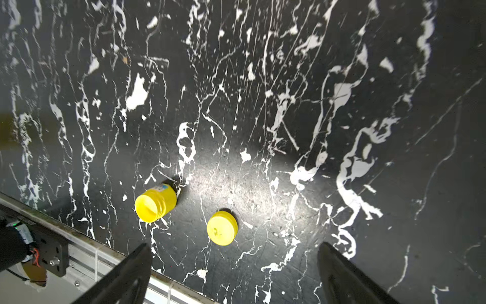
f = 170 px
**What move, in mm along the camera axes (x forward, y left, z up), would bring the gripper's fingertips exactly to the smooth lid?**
(90, 16, -24)

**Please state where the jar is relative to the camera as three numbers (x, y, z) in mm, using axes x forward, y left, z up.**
(179, 84, -49)

